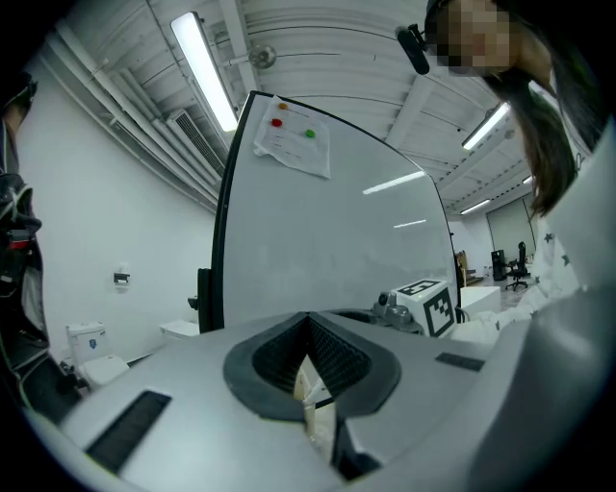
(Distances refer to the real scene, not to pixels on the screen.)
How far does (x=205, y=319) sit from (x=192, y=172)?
2012 millimetres

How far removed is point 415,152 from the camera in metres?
1.355

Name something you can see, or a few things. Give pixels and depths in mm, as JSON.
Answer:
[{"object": "tall whiteboard", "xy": [328, 258], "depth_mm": 266}]

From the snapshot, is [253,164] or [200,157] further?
[200,157]

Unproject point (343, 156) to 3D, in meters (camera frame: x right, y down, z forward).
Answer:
(0.089, -0.230, 0.335)

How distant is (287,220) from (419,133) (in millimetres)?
1854

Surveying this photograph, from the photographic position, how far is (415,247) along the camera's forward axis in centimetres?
39.7

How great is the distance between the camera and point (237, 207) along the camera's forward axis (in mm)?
219

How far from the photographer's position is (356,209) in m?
0.316

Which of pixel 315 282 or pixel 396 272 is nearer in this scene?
pixel 315 282

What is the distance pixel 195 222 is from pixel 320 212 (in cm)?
253.5

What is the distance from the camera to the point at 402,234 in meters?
0.375

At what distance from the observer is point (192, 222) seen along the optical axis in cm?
192.8

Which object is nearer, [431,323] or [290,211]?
[431,323]

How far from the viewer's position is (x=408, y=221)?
1.319 feet

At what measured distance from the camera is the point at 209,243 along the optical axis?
2.296 metres

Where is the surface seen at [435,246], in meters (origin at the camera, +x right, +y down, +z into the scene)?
(0.505, 0.005, 0.470)

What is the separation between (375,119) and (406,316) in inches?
64.00
